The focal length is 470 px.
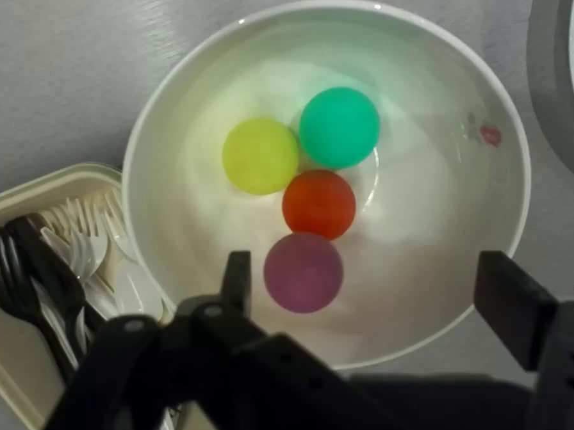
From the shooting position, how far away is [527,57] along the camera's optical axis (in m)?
0.251

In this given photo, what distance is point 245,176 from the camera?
23.9cm

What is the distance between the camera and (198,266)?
0.249 metres

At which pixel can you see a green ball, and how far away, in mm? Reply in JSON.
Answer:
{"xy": [339, 127], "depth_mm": 229}

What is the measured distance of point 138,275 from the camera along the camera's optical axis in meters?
0.296

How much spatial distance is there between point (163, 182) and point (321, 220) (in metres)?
0.082

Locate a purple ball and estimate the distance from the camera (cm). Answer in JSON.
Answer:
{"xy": [303, 273], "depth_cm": 22.3}

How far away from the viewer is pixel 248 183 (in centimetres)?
23.9

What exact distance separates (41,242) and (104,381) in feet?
0.734

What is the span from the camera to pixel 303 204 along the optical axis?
0.244m

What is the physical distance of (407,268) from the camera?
26.1cm

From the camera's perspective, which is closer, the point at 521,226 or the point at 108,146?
the point at 521,226

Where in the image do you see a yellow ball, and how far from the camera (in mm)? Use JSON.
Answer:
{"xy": [261, 156], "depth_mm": 240}

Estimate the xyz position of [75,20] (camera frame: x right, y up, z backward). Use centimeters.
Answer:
(-11.3, 10.4, -24.6)

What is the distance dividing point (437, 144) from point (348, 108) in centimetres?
5.1

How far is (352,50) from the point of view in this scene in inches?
8.43

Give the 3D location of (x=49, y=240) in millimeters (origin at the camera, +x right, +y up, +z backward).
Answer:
(-147, -16, -287)

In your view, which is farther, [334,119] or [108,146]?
[108,146]

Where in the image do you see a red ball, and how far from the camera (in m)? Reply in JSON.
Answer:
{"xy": [319, 204], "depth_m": 0.242}

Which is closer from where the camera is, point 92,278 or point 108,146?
point 108,146

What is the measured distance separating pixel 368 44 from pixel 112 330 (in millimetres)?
158
